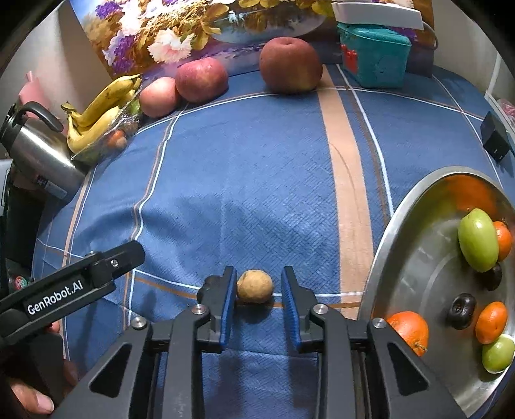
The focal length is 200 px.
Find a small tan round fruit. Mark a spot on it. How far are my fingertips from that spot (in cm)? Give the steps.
Where the fingertips would meet: at (258, 276), depth ≈ 12.9 cm
Small tan round fruit: at (254, 286), depth ≈ 12.0 cm
Ahead = object depth - fingertip depth = 12.0 - 12.9 = -0.9 cm
Right of the fingertips ≈ -0.2 cm
Down from the fingertips ≈ 0.5 cm
Distance = √(ahead² + right² + down²) = √((-0.9)² + (-0.2)² + 0.5²) = 1.0 cm
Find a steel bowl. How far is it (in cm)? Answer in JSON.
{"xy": [415, 267], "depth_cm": 11.1}
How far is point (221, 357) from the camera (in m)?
0.125
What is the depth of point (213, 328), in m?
0.071
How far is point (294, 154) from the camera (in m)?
0.165
